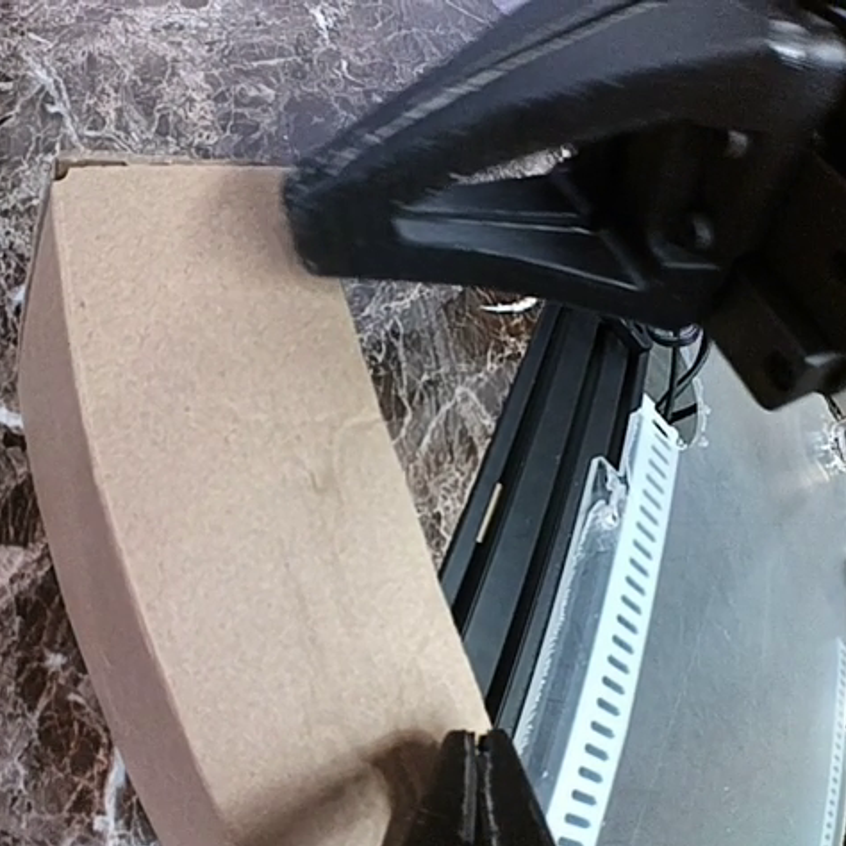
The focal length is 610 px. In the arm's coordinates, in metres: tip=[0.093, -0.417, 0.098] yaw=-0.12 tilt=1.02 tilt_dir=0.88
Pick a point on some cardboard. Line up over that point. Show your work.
Cardboard: at (277, 664)
Where the gripper would land: (465, 753)
Error right in the image ≈ -0.034 m
Error up in the image ≈ 0.015 m
Image right, in the arm's axes = (cos(yaw), sin(yaw)) = (cos(-0.12), sin(-0.12)) = (0.993, -0.120)
Image up, in the arm's axes = (-sin(yaw), cos(yaw)) = (0.120, 0.993)
Move = error right × image right + error up × image up = -0.034 × (0.993, -0.120) + 0.015 × (0.120, 0.993) = (-0.032, 0.019) m
Target = tip + move = (0.093, -0.417) + (-0.032, 0.019) = (0.061, -0.398) m
Length of the move = √((-0.032)² + 0.019²) = 0.037 m
Lined up to begin with (within 0.02 m)? 0.037 ≥ 0.02, so no
